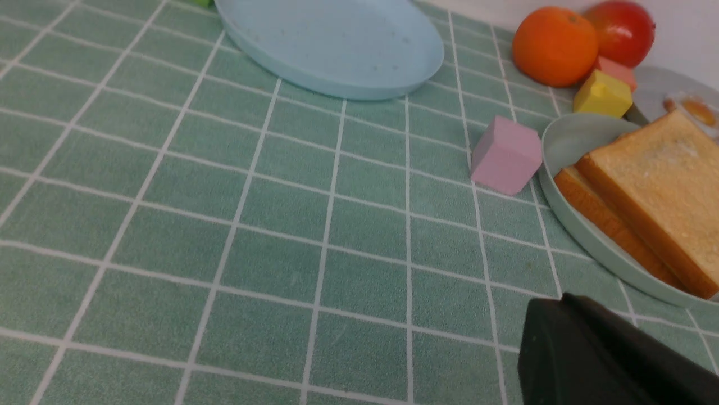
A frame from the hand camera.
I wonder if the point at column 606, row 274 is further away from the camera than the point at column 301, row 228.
Yes
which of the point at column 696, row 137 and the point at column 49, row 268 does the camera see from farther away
The point at column 696, row 137
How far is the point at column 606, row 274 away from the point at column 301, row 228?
19.2 cm
